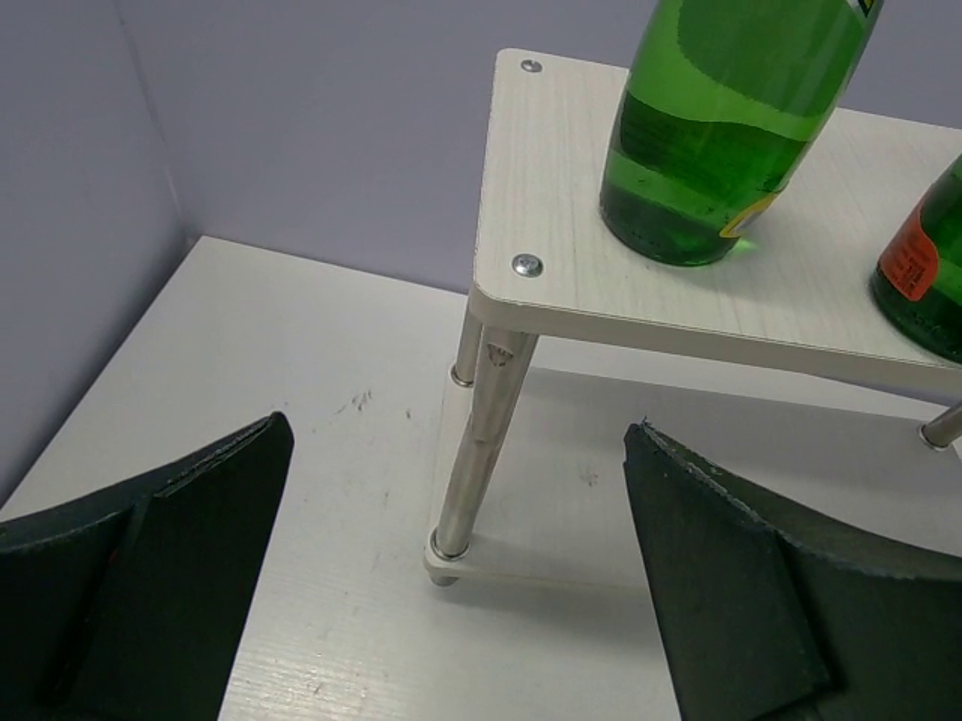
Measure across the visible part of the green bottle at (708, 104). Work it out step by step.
Physical size ≈ 6.3 cm
Edge pixels: (631, 71), (807, 146)
Size in the image = √((807 − 631)² + (146 − 71)²) = 191 px
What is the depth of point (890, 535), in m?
0.498
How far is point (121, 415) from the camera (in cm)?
53.5
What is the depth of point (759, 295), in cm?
23.0
